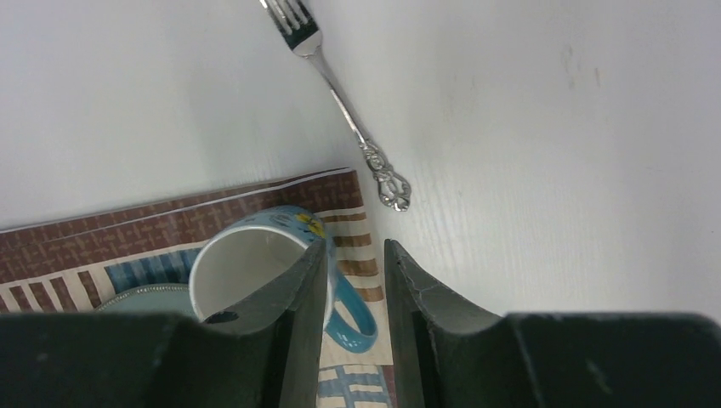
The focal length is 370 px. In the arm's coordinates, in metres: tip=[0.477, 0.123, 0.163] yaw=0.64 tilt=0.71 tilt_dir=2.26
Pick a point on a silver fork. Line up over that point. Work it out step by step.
Silver fork: at (306, 44)
Spot straight below the gripper: (362, 197)
Gap right in the picture ≈ -0.043 m
Gap up in the picture ≈ 0.113 m
Picture right, in the arm's axes = (cos(yaw), sin(yaw)) = (cos(0.64), sin(0.64)) = (0.802, 0.597)
Picture up, in the arm's axes = (-sin(yaw), cos(yaw)) = (-0.597, 0.802)
Move = gap right · picture right + gap up · picture up = -0.043 · (0.802, 0.597) + 0.113 · (-0.597, 0.802) = (-0.102, 0.065) m
New position = tip + move = (0.477, 0.123) + (-0.102, 0.065) = (0.375, 0.188) m
Length of the move = √((-0.102)² + 0.065²) = 0.121 m
Lined up already (within 0.02 m)? 0.121 ≥ 0.02, so no
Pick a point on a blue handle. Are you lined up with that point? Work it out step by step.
Blue handle: at (356, 340)
Spot straight below the gripper: (362, 197)
Gap right in the picture ≈ -0.002 m
Gap up in the picture ≈ -0.080 m
Picture right, in the arm's axes = (cos(yaw), sin(yaw)) = (cos(0.64), sin(0.64)) = (0.802, 0.597)
Picture up, in the arm's axes = (-sin(yaw), cos(yaw)) = (-0.597, 0.802)
Move = gap right · picture right + gap up · picture up = -0.002 · (0.802, 0.597) + (-0.080) · (-0.597, 0.802) = (0.046, -0.065) m
New position = tip + move = (0.477, 0.123) + (0.046, -0.065) = (0.523, 0.058) m
Length of the move = √(0.046² + (-0.065)²) = 0.080 m
Lined up (within 0.02 m)? 0.080 ≥ 0.02, so no
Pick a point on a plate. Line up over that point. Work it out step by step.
Plate: at (158, 297)
Spot straight below the gripper: (362, 197)
Gap right in the picture ≈ -0.167 m
Gap up in the picture ≈ -0.086 m
Picture right, in the arm's axes = (cos(yaw), sin(yaw)) = (cos(0.64), sin(0.64)) = (0.802, 0.597)
Picture up, in the arm's axes = (-sin(yaw), cos(yaw)) = (-0.597, 0.802)
Move = gap right · picture right + gap up · picture up = -0.167 · (0.802, 0.597) + (-0.086) · (-0.597, 0.802) = (-0.083, -0.169) m
New position = tip + move = (0.477, 0.123) + (-0.083, -0.169) = (0.394, -0.046) m
Length of the move = √((-0.083)² + (-0.169)²) = 0.188 m
Lined up already (within 0.02 m)? 0.188 ≥ 0.02, so no
